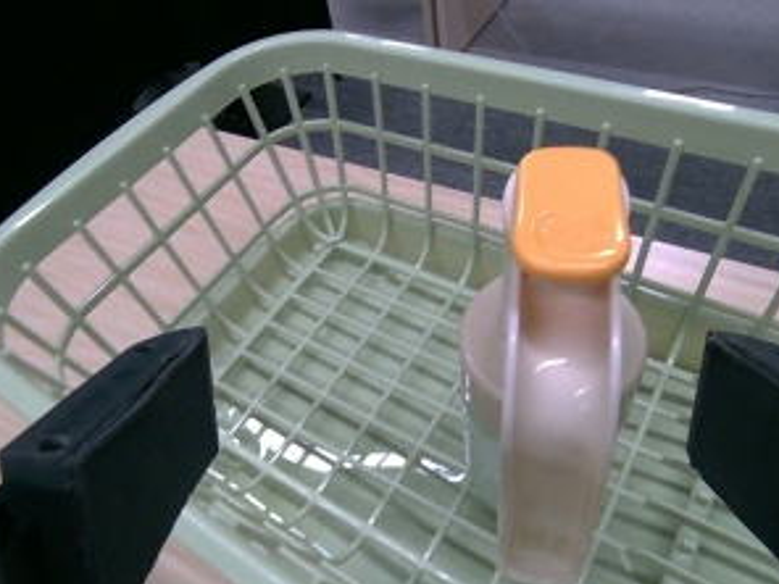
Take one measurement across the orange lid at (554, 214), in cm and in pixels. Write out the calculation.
Actual size ≈ 2.4 cm
Endpoints: (514, 214), (625, 214)
Size in pixels = 625 - 514 = 111 px
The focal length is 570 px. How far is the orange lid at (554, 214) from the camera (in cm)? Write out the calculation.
Depth = focal length * actual size / size in pixels = 570 * 2.4 / 111 = 12.3 cm
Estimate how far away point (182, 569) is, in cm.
29.1
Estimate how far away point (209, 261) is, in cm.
41.6
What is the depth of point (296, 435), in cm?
28.7
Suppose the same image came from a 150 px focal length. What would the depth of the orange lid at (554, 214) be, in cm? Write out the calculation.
Depth = focal length * actual size / size in pixels = 150 * 2.4 / 111 = 3.2 cm
